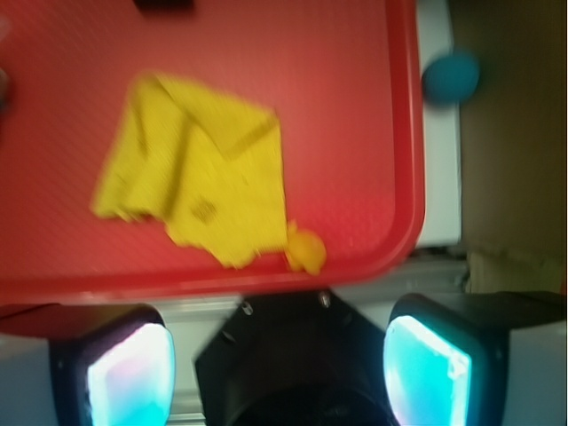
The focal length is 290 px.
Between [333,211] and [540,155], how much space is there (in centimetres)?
13.8

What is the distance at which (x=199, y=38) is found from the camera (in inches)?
8.33

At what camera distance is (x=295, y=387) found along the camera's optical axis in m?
0.162

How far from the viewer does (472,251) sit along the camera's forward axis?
230mm

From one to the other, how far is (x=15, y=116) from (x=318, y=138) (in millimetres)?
236

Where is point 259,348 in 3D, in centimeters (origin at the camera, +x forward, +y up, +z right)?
(20.8, -9.4, -0.7)

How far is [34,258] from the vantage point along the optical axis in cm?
22.0

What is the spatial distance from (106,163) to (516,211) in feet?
0.969

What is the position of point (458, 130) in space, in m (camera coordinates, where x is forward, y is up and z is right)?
(0.232, 0.071, 0.155)

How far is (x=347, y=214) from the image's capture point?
0.763ft

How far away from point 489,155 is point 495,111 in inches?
1.25

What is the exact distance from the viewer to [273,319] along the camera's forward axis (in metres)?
0.222

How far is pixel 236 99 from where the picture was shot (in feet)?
0.669

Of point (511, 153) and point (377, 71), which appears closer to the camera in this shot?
point (511, 153)

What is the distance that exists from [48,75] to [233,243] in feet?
0.630

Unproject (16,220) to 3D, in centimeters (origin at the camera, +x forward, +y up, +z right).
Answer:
(21.7, -0.3, -20.1)

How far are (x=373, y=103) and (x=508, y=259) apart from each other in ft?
0.499

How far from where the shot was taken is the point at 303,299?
0.732 ft

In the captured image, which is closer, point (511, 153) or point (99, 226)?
point (511, 153)

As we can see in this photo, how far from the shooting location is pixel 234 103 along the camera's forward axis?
0.203 metres

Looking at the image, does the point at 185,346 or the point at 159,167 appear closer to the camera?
the point at 159,167
